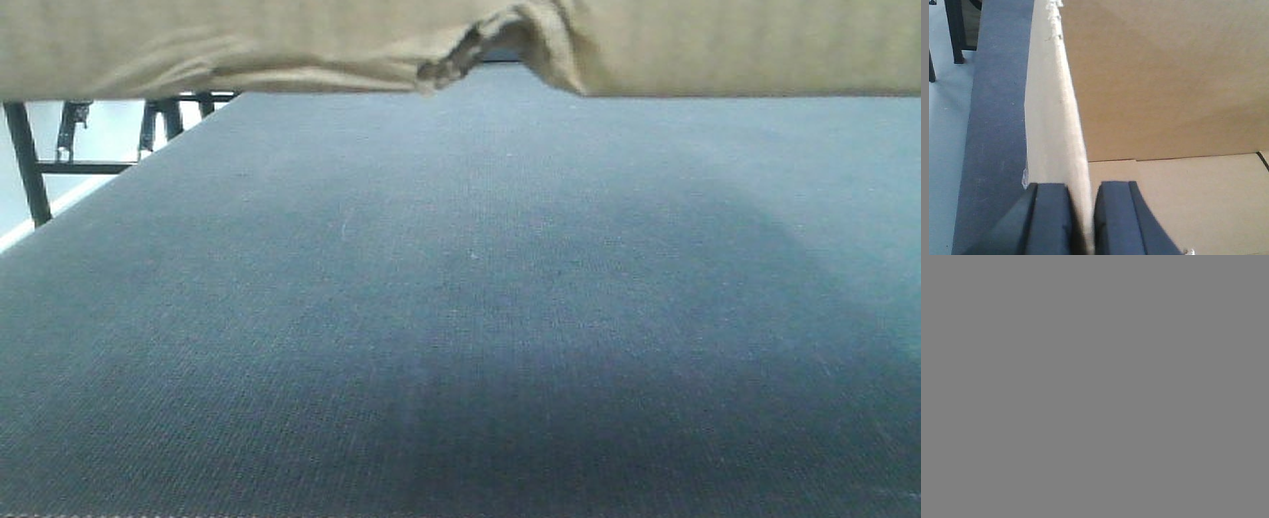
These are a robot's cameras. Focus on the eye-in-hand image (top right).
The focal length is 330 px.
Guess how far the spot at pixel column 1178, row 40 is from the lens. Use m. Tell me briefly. In this image, the depth of the spot at pixel column 1178, row 40 is roughly 0.258m.
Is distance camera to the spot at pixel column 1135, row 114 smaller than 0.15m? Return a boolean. False
